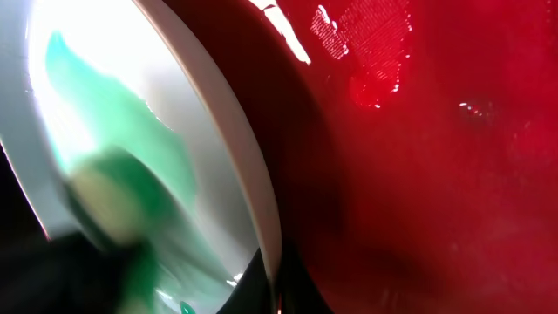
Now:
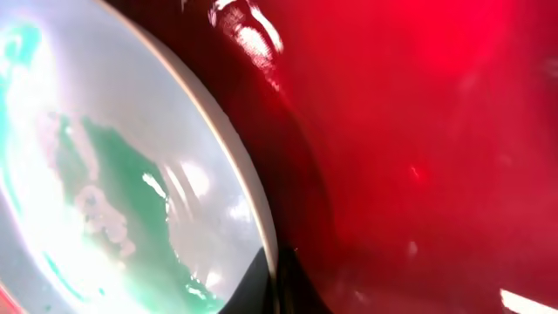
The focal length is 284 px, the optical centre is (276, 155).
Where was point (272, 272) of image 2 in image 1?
on the gripper
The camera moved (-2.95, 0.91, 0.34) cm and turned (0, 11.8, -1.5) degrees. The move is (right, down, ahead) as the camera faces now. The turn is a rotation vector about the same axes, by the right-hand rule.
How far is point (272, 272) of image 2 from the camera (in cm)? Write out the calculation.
In image 1: it moves with the camera, so can't triangulate
Estimated depth ≈ 8.2 cm
